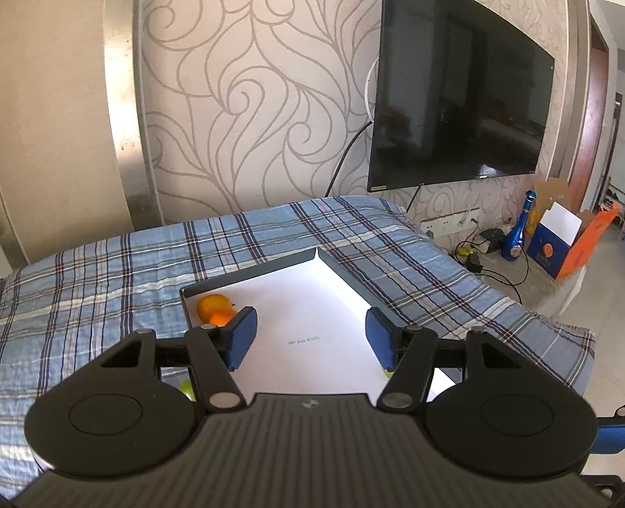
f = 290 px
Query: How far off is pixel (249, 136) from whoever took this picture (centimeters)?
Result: Approx. 55.3 centimeters.
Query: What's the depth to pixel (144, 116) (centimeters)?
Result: Approx. 43.4 centimeters.
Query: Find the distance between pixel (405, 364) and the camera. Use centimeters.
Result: Approx. 7.5 centimeters.
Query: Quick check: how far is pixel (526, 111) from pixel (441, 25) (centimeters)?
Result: Approx. 55.1 centimeters.
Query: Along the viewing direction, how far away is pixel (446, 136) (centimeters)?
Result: Approx. 65.7 centimeters.
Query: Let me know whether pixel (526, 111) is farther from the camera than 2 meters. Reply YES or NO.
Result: NO.
